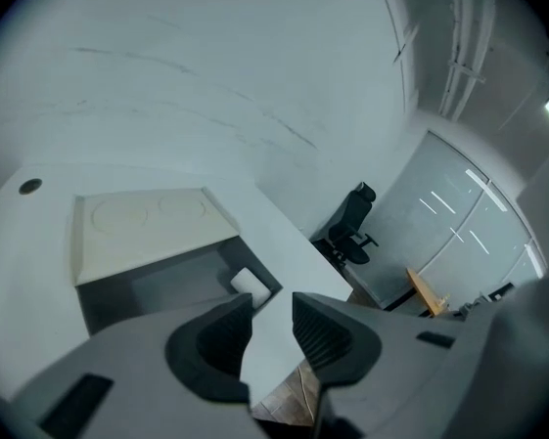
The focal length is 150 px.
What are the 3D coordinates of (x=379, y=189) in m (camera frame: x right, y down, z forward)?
(1.483, -0.437, 1.832)

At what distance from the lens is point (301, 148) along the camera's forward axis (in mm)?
689

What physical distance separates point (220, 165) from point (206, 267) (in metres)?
0.398

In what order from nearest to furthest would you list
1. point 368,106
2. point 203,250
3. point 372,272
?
point 203,250 → point 368,106 → point 372,272

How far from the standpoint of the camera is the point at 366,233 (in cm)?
200.4

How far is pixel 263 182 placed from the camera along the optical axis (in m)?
0.702

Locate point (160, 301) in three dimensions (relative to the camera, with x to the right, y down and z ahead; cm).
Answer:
(-14.4, 10.3, 14.2)

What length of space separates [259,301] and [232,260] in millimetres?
93

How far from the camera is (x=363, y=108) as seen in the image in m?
0.720

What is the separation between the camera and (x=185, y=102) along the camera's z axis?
0.291 metres

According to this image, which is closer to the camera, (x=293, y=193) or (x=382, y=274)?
(x=293, y=193)

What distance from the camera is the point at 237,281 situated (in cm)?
20.8

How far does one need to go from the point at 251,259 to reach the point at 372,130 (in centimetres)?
132.0

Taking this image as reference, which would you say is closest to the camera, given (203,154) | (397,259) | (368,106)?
(203,154)

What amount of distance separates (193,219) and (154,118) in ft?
1.049

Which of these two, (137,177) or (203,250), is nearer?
(203,250)

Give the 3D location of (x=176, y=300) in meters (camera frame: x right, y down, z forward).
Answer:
(-0.129, 0.107, 0.157)

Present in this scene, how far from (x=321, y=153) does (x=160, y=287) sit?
3.008 ft

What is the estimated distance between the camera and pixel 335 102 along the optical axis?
58.6 centimetres

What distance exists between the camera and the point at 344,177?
1.247 meters

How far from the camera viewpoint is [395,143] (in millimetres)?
1435

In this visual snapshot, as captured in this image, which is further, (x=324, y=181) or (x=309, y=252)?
(x=324, y=181)

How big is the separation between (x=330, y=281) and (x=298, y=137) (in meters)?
0.605
